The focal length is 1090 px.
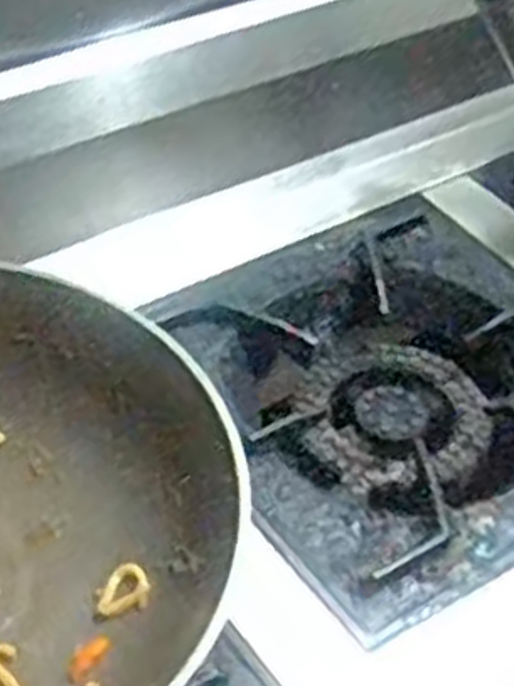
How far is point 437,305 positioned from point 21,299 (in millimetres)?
308

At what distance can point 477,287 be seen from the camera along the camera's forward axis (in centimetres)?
79.6

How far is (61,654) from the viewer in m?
0.526

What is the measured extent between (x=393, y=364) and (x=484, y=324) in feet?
0.237

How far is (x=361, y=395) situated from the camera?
74.7 cm

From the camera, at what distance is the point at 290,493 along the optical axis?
0.634 meters

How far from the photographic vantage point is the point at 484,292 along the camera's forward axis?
0.795m

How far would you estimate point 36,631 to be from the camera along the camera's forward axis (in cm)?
53.9

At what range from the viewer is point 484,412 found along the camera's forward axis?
729 mm

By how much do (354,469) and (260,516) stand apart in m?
0.104

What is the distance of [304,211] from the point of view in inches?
37.48

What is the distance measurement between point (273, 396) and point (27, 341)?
0.591ft

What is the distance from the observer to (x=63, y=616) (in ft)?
1.790

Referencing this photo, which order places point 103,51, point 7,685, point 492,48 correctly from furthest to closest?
point 103,51 → point 492,48 → point 7,685

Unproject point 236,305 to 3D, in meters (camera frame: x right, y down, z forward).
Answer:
(-0.014, -0.024, 0.744)

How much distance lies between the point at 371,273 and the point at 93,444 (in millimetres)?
275

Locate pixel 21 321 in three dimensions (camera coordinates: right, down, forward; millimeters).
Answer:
(-135, -12, 630)

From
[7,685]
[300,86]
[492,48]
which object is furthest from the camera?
[300,86]

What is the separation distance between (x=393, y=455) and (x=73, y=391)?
0.220 meters

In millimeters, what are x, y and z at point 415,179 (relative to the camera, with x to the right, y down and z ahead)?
(127, -129, 902)

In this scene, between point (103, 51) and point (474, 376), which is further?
point (103, 51)

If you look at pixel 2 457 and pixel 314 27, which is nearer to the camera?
pixel 2 457

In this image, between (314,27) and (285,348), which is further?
(314,27)
